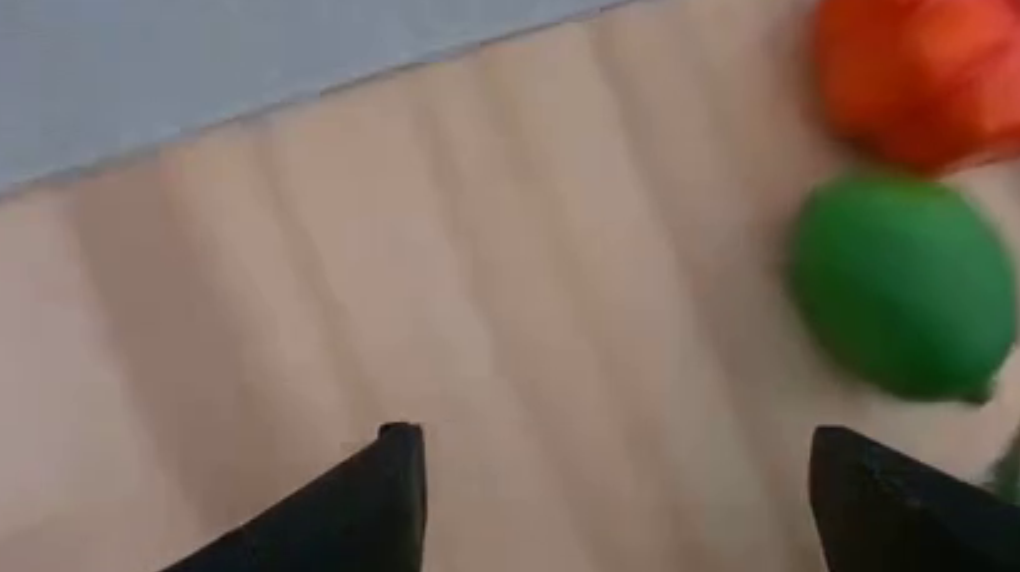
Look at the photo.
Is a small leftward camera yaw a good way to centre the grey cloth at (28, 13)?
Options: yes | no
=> yes
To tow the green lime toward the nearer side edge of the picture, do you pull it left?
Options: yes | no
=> no
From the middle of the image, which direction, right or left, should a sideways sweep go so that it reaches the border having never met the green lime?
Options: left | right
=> left
